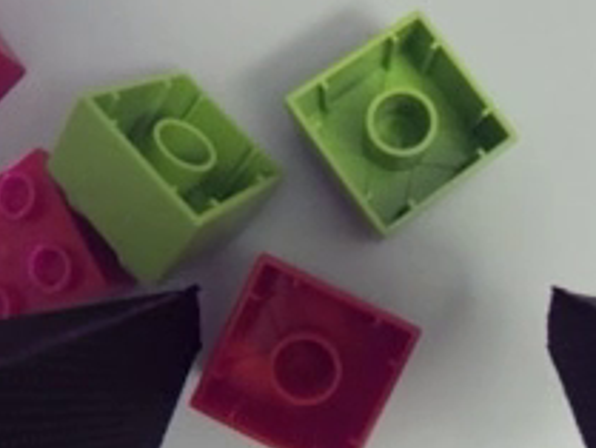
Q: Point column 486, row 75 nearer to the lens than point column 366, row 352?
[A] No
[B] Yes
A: A
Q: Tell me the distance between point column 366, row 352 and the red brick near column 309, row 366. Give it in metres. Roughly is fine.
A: 0.01 metres
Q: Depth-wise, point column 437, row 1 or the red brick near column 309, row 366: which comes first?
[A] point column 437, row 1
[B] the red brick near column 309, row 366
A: B
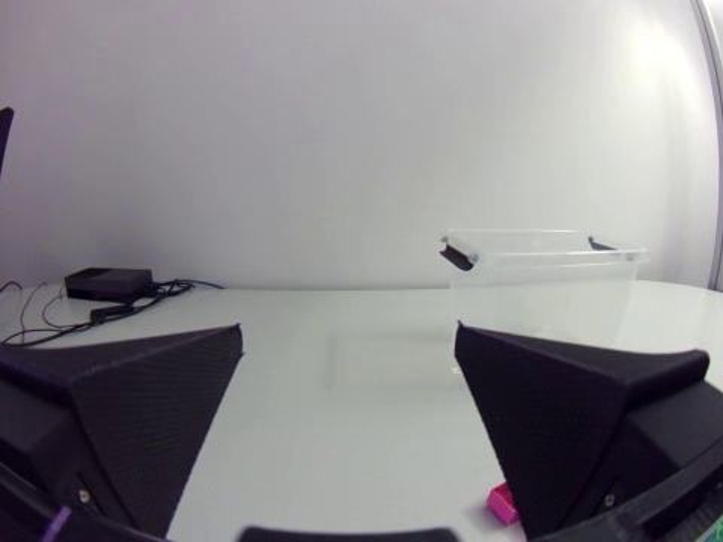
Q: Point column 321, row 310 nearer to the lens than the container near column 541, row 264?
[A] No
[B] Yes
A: A
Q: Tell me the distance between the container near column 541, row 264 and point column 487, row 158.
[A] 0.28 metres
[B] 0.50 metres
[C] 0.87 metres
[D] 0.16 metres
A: B
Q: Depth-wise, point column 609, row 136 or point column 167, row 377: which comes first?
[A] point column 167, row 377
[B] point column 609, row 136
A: A
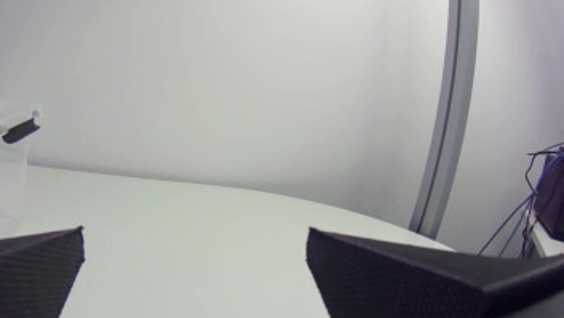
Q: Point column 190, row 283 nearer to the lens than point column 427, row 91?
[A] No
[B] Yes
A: B
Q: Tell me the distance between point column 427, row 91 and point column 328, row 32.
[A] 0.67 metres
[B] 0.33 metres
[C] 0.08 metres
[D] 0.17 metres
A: B
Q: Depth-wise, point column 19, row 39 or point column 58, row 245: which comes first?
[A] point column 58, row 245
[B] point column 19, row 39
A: A
